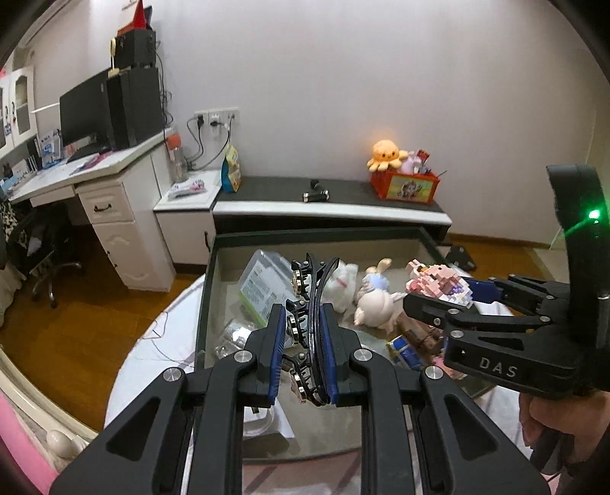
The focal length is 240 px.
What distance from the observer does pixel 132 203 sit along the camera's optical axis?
2.501ft

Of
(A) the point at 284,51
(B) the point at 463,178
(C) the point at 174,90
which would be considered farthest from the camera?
(B) the point at 463,178

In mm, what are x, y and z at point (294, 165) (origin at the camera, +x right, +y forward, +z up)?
(-28, 1222, 467)

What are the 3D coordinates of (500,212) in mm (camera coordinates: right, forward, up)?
(1673, 1406, 321)

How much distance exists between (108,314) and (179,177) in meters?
0.859

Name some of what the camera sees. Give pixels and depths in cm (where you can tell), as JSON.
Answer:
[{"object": "black hair clip", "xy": [310, 304], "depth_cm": 12.4}, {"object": "white desk", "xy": [96, 170]}, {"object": "low cabinet", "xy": [327, 209], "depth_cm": 100.8}, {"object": "orange crate", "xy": [406, 187], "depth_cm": 107.6}, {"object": "green-labelled packet", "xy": [263, 286], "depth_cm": 22.3}, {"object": "dark-rimmed tray", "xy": [211, 273], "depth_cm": 23.6}]

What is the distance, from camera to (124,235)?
0.827 m

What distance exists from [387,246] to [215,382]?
0.950 feet

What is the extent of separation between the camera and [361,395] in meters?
0.065

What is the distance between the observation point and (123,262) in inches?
36.75

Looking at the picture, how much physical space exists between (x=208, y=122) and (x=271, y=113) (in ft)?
1.080

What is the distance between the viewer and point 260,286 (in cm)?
22.5

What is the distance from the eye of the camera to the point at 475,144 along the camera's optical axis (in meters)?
1.086

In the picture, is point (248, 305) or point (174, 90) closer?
point (248, 305)

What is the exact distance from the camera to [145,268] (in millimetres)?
973

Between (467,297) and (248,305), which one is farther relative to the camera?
(248,305)

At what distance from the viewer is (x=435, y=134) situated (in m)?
1.079

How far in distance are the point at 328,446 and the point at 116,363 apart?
112.6 centimetres
